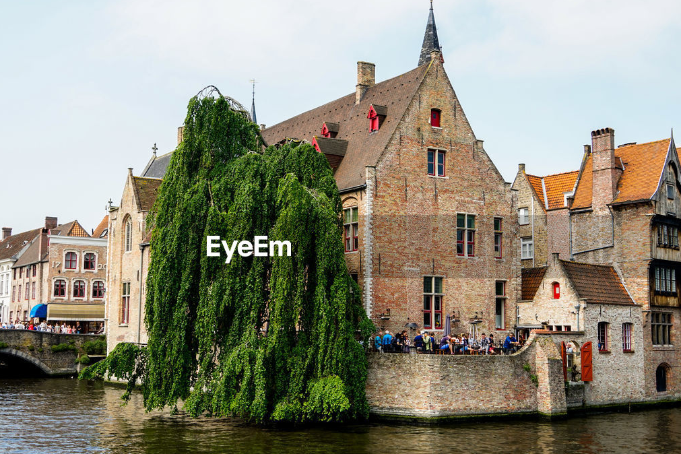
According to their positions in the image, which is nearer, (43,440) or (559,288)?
(43,440)

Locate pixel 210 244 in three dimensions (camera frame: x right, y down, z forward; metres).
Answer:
(-3.93, 0.52, 23.10)

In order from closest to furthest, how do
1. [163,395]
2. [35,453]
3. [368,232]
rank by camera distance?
[35,453] → [163,395] → [368,232]

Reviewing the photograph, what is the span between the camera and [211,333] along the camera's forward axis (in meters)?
22.5

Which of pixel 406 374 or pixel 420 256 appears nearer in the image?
pixel 406 374

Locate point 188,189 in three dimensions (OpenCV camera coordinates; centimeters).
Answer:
(-477, -117, 2394)

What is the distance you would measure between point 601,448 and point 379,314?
9.57 metres

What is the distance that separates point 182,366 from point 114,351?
10.2 feet

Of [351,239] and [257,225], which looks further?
[351,239]

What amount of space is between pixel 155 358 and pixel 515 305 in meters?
15.9

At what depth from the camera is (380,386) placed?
2553 centimetres

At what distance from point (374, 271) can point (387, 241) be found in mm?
1325

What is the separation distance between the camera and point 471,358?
84.6 ft

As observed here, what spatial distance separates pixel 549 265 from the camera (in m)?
31.3

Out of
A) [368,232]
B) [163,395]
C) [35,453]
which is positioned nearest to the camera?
[35,453]

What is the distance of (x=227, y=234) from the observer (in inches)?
916

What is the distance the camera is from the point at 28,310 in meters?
61.5

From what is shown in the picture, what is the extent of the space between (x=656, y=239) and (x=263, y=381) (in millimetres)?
19766

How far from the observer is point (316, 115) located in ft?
124

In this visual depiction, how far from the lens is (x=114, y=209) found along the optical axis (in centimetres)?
4274

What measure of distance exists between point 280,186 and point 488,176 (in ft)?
40.6

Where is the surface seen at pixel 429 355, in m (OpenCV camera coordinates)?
(2.90, 4.18, 25.03)

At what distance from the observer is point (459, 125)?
3192 cm
